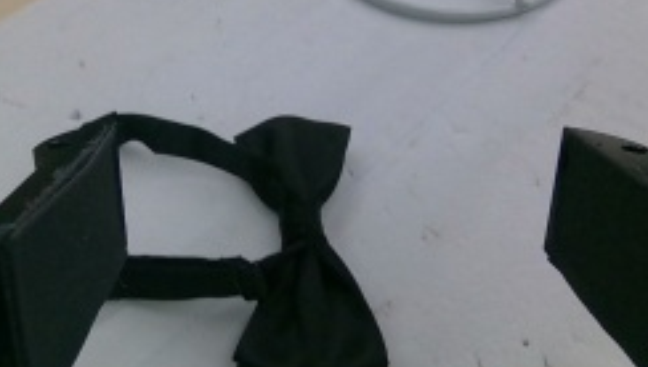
### Is the surface at 33,30 further back in the scene than the surface at 545,105?
Yes

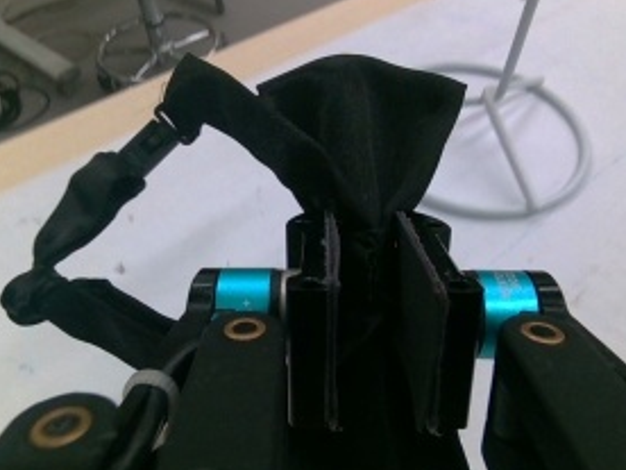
### Is the surface at 404,26 further back in the scene than the surface at 298,130?
Yes

